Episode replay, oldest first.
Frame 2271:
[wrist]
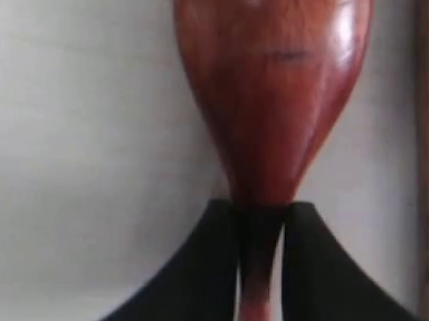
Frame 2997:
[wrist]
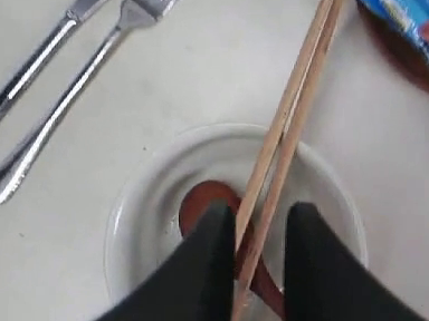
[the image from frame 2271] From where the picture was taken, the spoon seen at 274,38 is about 10.0 centimeters away.
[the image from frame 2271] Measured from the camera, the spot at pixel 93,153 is 11.3 centimeters away.
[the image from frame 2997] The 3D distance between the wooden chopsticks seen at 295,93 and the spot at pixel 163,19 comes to 9.4 centimeters.
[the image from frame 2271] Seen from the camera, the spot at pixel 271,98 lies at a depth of 10.4 centimeters.
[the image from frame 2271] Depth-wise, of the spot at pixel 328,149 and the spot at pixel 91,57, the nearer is the spot at pixel 91,57.
